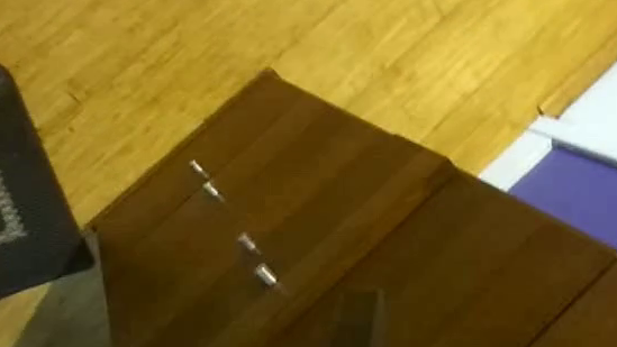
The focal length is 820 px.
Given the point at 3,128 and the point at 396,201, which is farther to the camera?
the point at 3,128

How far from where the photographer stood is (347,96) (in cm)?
146.7

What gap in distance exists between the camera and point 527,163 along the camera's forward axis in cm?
154.6

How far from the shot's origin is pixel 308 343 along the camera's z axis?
621mm

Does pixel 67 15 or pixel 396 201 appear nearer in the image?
pixel 396 201

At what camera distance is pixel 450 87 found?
1.507 meters

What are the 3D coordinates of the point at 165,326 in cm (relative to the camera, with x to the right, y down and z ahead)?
(-13.2, 14.6, 81.0)

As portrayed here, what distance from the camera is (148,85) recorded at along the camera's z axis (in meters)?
1.386

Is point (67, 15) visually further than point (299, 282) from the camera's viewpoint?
Yes

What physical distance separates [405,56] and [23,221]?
67.5 centimetres

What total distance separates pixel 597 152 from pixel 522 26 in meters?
0.278

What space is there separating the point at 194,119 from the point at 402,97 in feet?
1.192

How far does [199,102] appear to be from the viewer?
141.0 centimetres

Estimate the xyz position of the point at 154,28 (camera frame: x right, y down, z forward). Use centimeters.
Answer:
(-23.3, -22.4, 136.7)

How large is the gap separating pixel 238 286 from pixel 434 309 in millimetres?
249

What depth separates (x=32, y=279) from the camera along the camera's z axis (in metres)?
1.228

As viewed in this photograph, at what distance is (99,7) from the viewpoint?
1.341 meters

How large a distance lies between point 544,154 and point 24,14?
0.905m

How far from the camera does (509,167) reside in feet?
5.129

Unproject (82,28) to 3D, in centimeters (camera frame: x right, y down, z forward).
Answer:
(-33.3, -21.6, 134.3)

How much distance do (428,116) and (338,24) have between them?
9.29 inches
